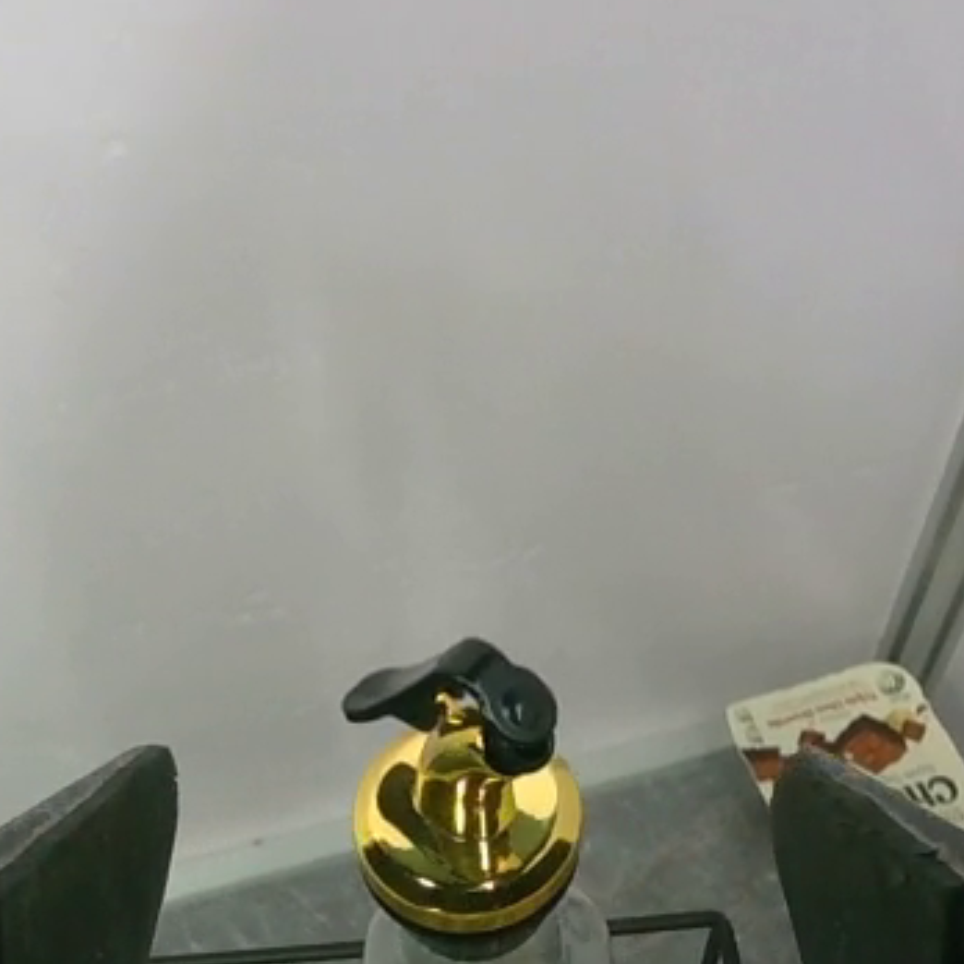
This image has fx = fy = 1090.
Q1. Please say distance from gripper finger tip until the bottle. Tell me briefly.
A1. Around 1.0 cm to the bottle.

